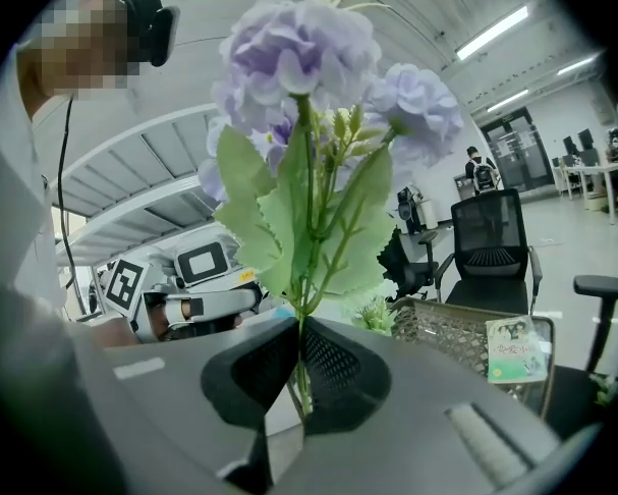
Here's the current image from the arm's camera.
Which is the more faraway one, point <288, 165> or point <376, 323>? Point <376, 323>
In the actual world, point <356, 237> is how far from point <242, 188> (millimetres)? About 78 mm
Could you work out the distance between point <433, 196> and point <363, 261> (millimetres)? About 4351 mm
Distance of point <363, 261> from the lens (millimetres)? About 100 mm
